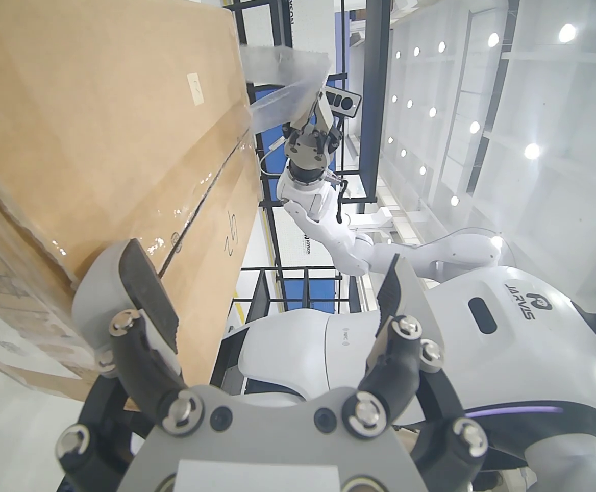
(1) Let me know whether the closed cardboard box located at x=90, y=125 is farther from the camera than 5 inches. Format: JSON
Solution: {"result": false}
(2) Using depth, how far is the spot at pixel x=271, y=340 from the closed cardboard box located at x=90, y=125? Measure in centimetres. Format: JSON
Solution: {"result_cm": 51.2}
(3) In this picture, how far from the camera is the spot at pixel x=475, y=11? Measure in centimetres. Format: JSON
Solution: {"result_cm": 364.2}
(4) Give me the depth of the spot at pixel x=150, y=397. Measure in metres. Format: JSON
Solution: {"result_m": 0.057}
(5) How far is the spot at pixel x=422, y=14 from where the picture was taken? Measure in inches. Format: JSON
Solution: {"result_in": 176.0}
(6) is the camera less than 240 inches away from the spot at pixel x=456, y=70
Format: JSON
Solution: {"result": true}
